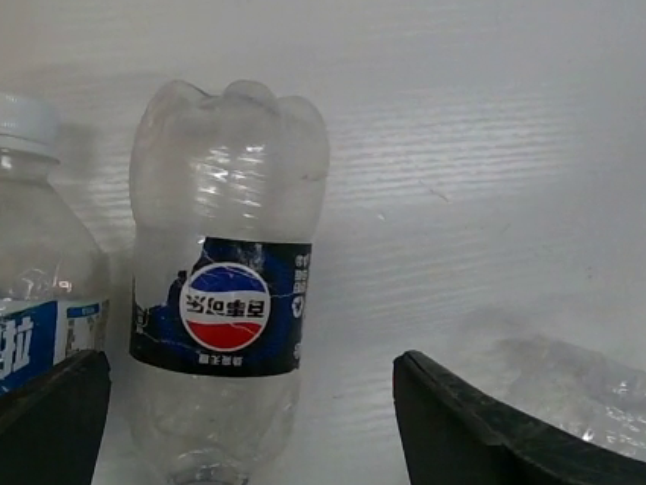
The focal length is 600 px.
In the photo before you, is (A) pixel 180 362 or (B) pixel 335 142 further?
(B) pixel 335 142

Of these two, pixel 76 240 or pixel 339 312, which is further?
pixel 339 312

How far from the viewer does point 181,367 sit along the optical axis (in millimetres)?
169

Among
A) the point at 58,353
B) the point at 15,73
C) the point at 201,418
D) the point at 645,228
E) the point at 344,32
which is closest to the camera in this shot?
the point at 58,353

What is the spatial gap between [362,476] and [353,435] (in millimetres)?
18

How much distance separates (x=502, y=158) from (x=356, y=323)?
3.40 inches

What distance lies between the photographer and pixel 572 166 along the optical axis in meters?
0.249

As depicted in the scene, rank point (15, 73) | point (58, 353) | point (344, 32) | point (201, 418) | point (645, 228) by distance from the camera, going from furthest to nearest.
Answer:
1. point (645, 228)
2. point (344, 32)
3. point (15, 73)
4. point (201, 418)
5. point (58, 353)

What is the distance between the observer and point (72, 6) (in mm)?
213

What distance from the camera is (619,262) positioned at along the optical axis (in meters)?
0.254

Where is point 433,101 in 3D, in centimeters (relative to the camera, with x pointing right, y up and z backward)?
(4.2, 5.4, -23.8)

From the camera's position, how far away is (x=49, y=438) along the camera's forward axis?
103 mm

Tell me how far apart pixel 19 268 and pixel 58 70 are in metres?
0.090

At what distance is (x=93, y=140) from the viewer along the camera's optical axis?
21.4cm

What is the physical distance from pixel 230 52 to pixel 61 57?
0.199 feet

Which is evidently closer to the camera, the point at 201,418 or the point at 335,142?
the point at 201,418

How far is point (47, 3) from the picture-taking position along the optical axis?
0.211 metres

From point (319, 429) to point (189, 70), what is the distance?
0.477ft

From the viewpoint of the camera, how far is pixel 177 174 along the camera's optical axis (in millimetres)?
169

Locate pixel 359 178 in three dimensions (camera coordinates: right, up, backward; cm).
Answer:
(1.3, 2.4, -23.3)

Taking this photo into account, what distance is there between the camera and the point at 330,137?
0.757 ft

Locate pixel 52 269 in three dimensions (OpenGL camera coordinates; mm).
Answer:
(-75, -8, -160)

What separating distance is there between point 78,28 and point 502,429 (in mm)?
198
